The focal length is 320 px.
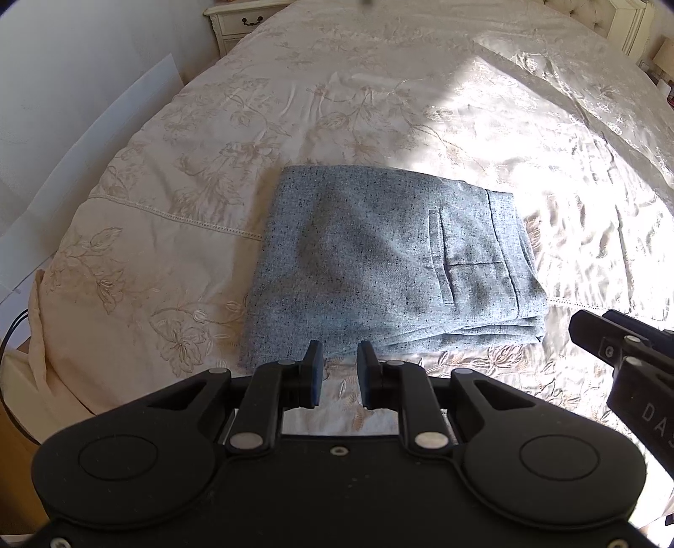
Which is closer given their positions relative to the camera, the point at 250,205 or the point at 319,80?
the point at 250,205

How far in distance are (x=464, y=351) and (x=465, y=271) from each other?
81mm

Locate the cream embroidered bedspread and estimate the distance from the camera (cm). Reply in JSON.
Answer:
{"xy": [189, 189], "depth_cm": 38.0}

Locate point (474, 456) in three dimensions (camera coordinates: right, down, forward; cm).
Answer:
(2.7, 3.6, 5.2)

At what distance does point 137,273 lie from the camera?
0.33m

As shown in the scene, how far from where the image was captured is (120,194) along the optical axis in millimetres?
377

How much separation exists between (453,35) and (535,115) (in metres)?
0.42

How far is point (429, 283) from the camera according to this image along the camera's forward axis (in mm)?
287

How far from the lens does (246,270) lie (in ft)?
1.09

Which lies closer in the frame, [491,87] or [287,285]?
[287,285]

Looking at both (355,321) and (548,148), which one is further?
(548,148)

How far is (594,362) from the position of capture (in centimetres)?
27.4

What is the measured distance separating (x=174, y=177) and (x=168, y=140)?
0.328ft

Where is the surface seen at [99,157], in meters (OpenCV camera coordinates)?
(-0.903, -0.447, 0.861)

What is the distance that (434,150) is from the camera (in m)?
0.41

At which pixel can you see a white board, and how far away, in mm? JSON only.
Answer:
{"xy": [84, 168], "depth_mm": 811}

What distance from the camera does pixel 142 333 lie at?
296 millimetres

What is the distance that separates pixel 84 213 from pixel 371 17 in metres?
0.89

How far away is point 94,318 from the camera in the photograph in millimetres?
297
